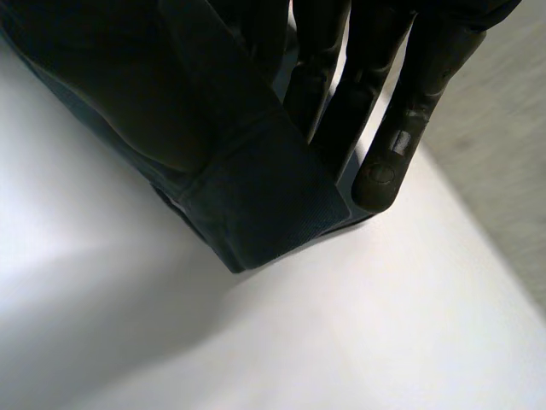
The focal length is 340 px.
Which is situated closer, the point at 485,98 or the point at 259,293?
the point at 259,293

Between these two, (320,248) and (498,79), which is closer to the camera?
(320,248)

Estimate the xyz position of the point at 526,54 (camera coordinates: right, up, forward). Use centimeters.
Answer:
(45.6, 26.3, 59.1)

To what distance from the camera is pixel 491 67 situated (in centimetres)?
62.8

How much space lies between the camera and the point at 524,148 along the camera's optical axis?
621 mm

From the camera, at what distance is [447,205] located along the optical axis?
0.663m

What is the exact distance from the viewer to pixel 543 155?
23.82 inches

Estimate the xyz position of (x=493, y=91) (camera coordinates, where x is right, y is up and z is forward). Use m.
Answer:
(0.426, 0.210, 0.634)

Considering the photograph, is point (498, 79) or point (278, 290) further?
point (498, 79)

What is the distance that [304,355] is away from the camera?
11.16 inches

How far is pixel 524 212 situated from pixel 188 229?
665 mm

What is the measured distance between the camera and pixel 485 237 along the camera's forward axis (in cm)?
69.1

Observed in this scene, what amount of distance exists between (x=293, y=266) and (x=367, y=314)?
10.0cm

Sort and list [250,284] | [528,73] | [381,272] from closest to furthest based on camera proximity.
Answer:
[250,284] < [381,272] < [528,73]

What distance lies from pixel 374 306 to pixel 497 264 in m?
0.456

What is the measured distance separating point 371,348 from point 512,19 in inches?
24.98

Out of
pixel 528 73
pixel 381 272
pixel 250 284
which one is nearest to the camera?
pixel 250 284

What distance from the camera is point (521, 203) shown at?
25.26 inches

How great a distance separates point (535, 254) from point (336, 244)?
20.30 inches

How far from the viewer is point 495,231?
0.681 metres

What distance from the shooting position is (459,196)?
0.711m

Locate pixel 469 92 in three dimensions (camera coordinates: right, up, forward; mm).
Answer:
(396, 217, 660)

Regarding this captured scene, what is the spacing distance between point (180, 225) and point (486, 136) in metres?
0.646
